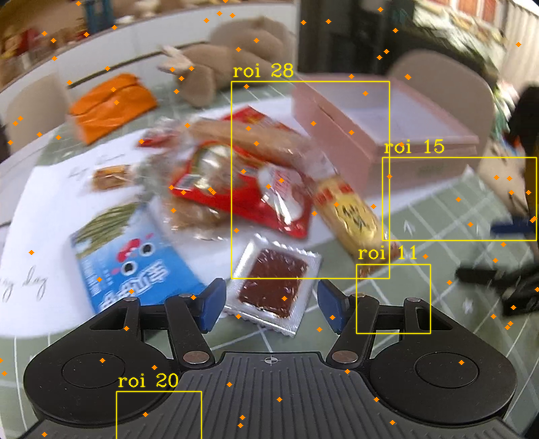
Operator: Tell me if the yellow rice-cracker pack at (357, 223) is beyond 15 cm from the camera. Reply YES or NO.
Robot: YES.
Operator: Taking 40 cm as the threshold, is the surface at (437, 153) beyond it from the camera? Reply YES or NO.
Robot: NO.
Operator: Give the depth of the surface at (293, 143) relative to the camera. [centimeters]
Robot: 25.5 cm.
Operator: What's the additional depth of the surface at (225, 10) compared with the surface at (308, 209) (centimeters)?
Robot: 65.5 cm.
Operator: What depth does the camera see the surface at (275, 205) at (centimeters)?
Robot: 20.9 cm.
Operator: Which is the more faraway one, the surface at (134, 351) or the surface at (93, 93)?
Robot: The surface at (93, 93).
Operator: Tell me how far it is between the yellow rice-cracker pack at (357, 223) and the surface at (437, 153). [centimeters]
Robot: 14.3 cm.
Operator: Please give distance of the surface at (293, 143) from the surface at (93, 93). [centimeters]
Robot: 36.1 cm.
